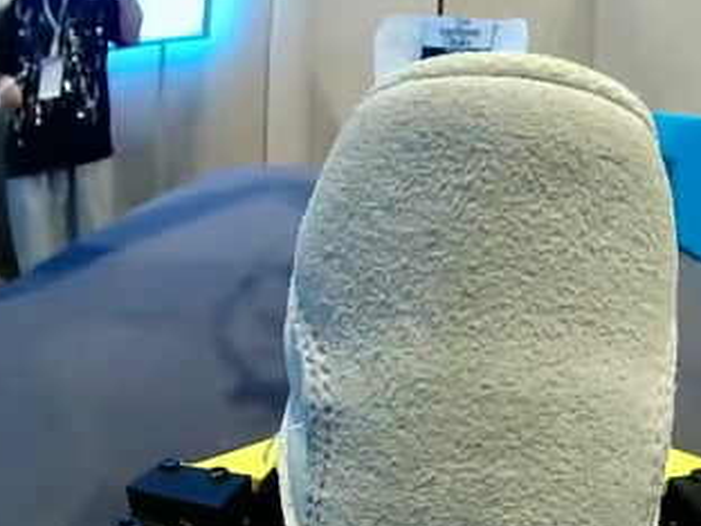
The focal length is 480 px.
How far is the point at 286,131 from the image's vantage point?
1941mm

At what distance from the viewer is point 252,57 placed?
6.182 ft

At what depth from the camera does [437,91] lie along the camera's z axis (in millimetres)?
78

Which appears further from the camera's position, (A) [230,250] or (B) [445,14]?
(B) [445,14]

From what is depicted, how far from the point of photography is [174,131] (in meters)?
1.929

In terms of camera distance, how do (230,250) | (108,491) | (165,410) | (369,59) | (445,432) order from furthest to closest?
(369,59) > (230,250) > (165,410) > (108,491) > (445,432)

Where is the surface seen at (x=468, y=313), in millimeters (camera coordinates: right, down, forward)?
(18, 8, 72)

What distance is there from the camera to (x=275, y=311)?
292mm

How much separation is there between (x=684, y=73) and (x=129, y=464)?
83.63 inches

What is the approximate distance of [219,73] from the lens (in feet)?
6.176

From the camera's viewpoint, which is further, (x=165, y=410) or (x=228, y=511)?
(x=165, y=410)

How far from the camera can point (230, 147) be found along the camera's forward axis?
1990 millimetres

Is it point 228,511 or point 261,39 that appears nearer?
point 228,511

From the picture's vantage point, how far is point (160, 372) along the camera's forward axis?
0.737ft

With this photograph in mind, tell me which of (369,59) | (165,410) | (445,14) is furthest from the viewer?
(369,59)

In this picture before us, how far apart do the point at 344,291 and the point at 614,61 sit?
6.737 feet

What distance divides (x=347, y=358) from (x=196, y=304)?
250 mm

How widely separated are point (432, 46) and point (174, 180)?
1.982m

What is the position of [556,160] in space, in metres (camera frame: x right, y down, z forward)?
(0.033, -0.017, 0.071)

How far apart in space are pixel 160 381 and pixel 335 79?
1.721 m

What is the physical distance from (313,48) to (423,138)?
6.235ft

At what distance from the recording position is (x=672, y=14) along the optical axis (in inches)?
55.77

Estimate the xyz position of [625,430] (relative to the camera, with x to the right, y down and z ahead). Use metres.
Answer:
(0.043, 0.028, 0.064)
